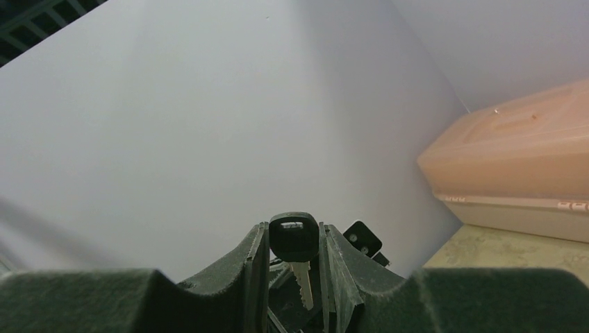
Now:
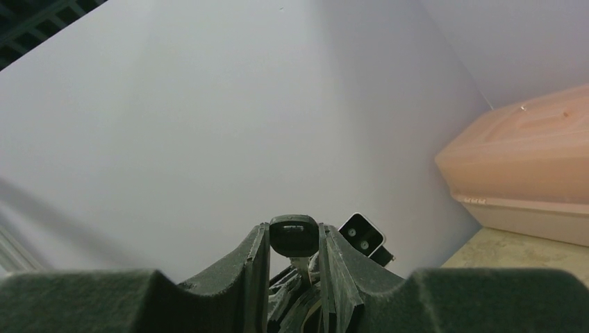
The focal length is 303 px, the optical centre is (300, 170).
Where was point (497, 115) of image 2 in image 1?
[473, 118]
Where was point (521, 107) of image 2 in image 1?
[495, 110]
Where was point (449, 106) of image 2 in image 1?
[429, 110]
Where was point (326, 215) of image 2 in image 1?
[315, 217]
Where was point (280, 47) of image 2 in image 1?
[267, 55]
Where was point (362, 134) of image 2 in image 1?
[348, 138]
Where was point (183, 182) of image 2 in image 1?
[173, 189]
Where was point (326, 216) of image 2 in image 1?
[314, 219]
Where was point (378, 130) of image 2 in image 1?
[362, 134]
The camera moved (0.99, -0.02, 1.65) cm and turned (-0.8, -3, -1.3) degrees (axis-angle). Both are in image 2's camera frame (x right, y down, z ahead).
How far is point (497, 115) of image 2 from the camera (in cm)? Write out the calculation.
In image 1: (473, 118)
Lens distortion: small
With the camera's turn undone = (473, 118) rotated by (0.8, 3, 1.3) degrees = (496, 116)
Disparity in x = 496 − 497 = -1 px, too small to triangulate
Depth by eye ≈ 63.3 cm
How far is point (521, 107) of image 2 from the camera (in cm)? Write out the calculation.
In image 1: (495, 110)
Lens distortion: small
With the camera's turn undone = (495, 110) rotated by (0.8, 3, 1.3) degrees = (520, 108)
Disparity in x = 520 − 521 = -1 px, too small to triangulate
Depth by eye ≈ 58.6 cm
